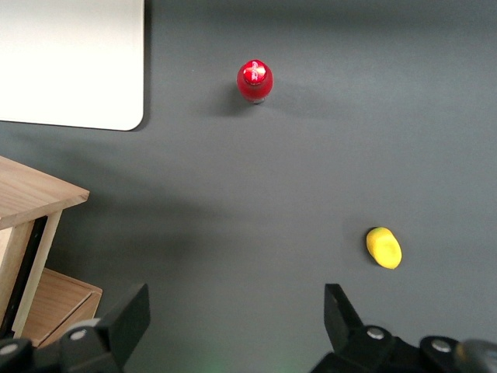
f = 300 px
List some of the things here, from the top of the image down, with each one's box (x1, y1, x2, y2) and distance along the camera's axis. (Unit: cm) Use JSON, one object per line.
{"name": "white rectangular board", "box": [0, 0, 144, 131], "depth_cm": 52.7}
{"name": "red bottle", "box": [237, 60, 273, 104], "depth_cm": 35.9}
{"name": "wooden shelf", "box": [0, 156, 102, 337], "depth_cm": 32.2}
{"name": "yellow lemon", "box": [367, 227, 401, 269], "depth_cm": 54.5}

